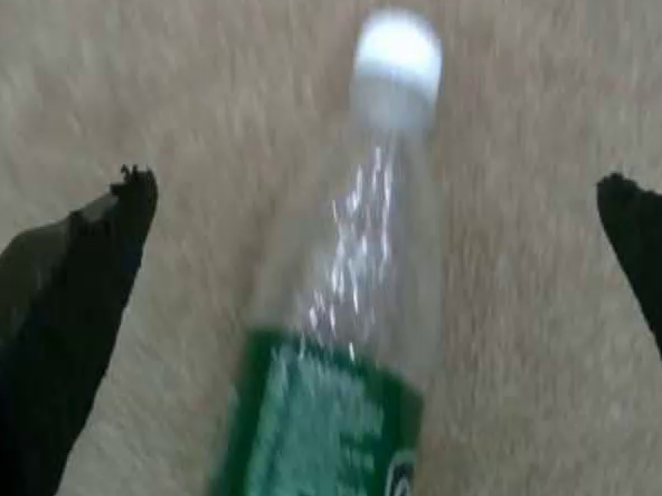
How far away does the bottle at 348,346 sit from the point where this was shot?
1: 0.041 meters
2: 0.292 meters
3: 0.079 meters
4: 0.152 meters
=> 4
How distant is the bottle at 348,346 from point 507,302?
1: 0.089 meters
2: 0.041 meters
=> 1
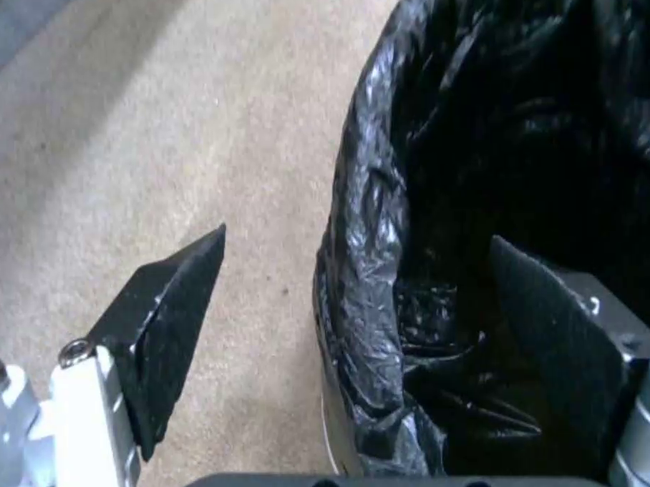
How far away does point 59,231 sit from the point where this was shot?
1: 0.128 meters
2: 0.076 meters
3: 0.216 meters
4: 0.363 meters
=> 4
How distant is point 313,50 from point 177,457?
1: 0.117 meters
2: 0.217 meters
3: 0.063 meters
4: 0.404 meters
=> 4
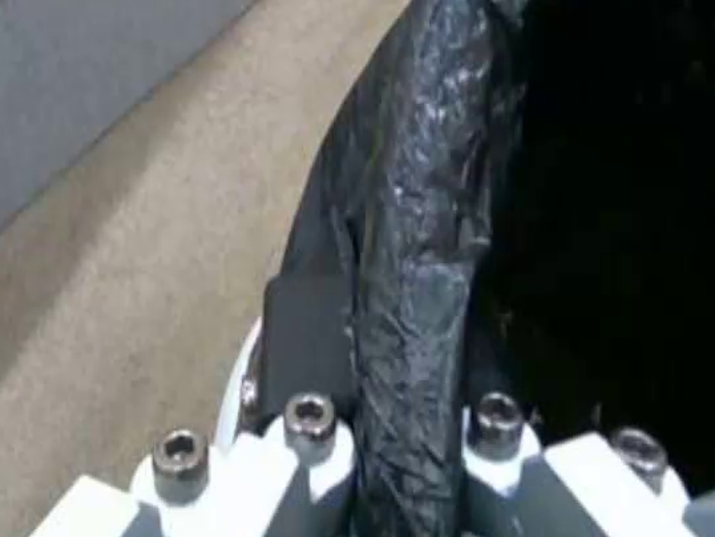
How far away does point 108,121 sit from the point where this was shot?
1: 0.316 meters
2: 0.623 meters
3: 0.081 meters
4: 0.160 meters
=> 2
How distant is point 182,45 from point 108,121?
1: 0.493 meters
2: 1.069 meters
3: 0.105 meters
4: 0.227 meters
=> 3
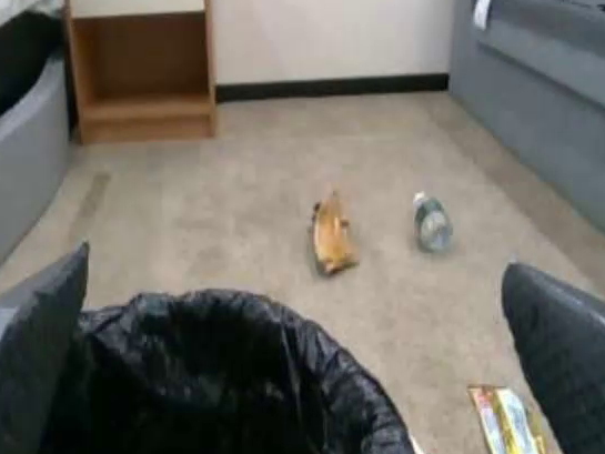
How far away does the bin at 360,401 sit from the point where this was shot?
1: 0.901 meters
2: 0.191 meters
3: 0.320 meters
4: 0.537 meters
=> 3
How distant is the bin at 360,401 from point 400,118?
1: 1.498 meters
2: 4.878 meters
3: 8.802 meters
4: 2.704 meters
=> 1
